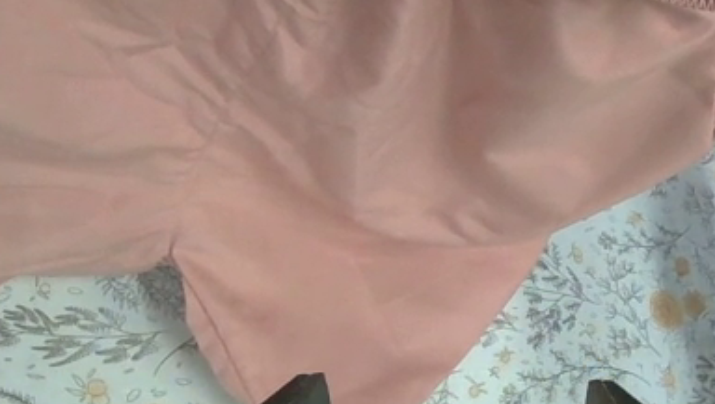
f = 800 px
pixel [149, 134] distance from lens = 42.1 cm
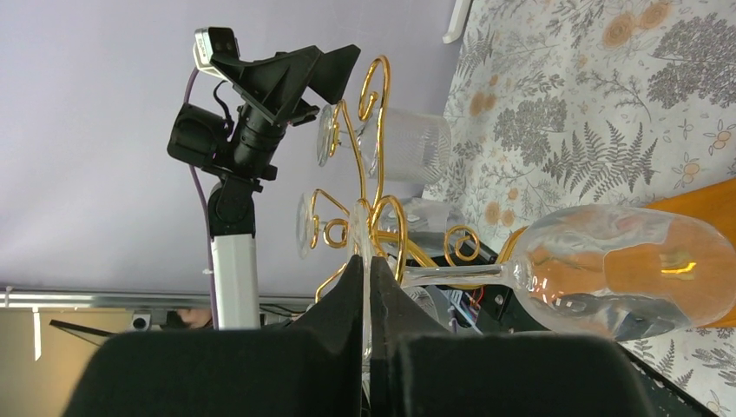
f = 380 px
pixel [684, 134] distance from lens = 37.2 cm
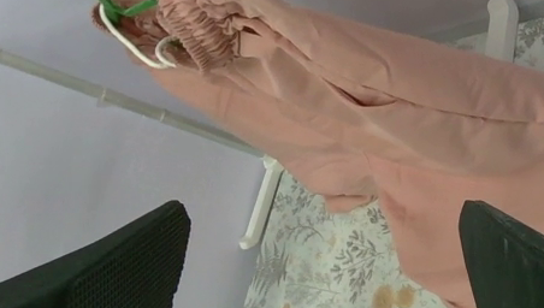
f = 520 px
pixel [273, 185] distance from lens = 102.6 cm
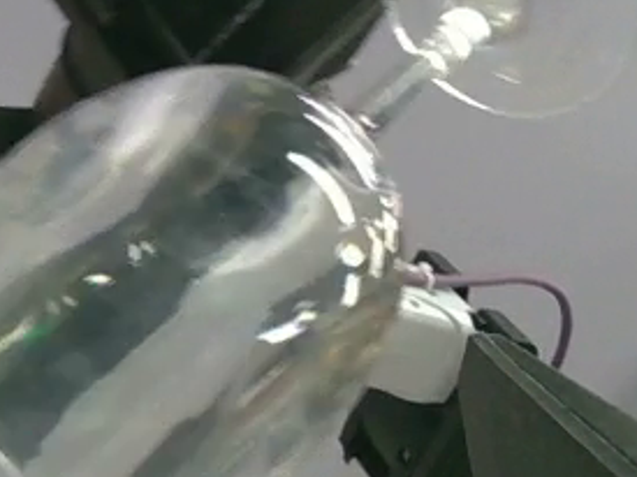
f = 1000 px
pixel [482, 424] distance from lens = 14.0 cm
